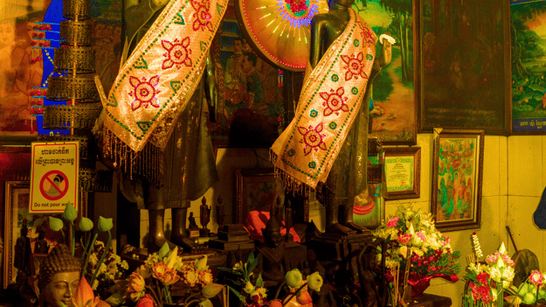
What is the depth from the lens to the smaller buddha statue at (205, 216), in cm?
490.6
